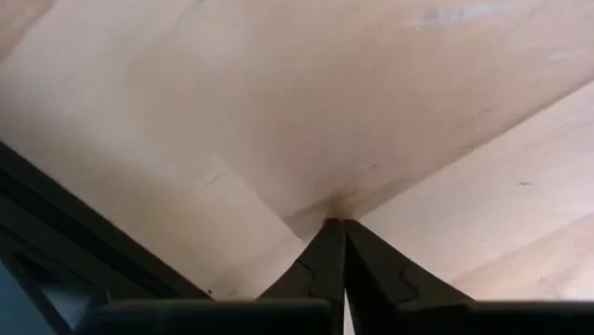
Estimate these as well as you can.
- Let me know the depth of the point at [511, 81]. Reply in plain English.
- Close to 8 centimetres.
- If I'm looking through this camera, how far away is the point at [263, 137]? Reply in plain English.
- That's 9 centimetres.
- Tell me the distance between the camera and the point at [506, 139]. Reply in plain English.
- The camera is 9 centimetres from the point at [506, 139].
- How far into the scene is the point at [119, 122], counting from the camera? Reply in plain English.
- Around 9 centimetres.
